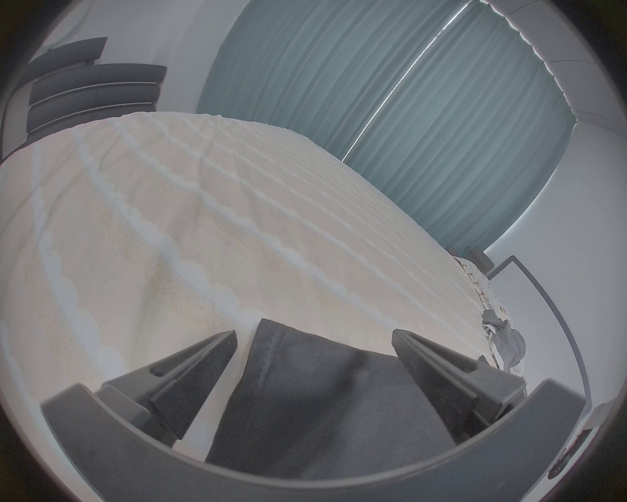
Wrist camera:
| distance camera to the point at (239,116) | 125.7 cm |
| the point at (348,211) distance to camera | 36.4 cm |
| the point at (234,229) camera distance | 15.6 cm |
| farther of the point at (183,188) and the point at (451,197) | the point at (451,197) |
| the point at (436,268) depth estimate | 50.5 cm |
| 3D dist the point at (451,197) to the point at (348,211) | 136.4 cm |
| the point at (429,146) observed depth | 98.9 cm |
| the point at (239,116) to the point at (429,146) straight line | 165.8 cm |
